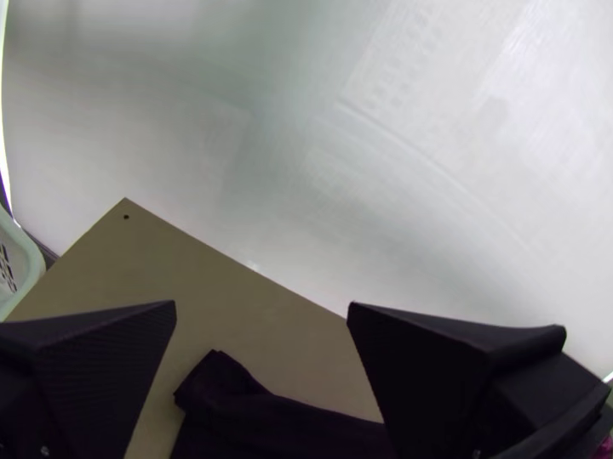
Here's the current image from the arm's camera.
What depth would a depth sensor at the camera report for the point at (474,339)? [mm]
Roughly 53 millimeters
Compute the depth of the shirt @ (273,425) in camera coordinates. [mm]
Roughly 211 millimeters
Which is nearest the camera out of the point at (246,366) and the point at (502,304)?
The point at (246,366)
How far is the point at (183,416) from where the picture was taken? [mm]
Roughly 196 millimeters
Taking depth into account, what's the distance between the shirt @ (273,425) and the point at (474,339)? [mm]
Roughly 223 millimeters
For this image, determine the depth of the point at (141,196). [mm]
Roughly 368 millimeters
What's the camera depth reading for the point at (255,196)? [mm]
Roughly 341 millimeters
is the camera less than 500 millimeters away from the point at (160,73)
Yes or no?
Yes
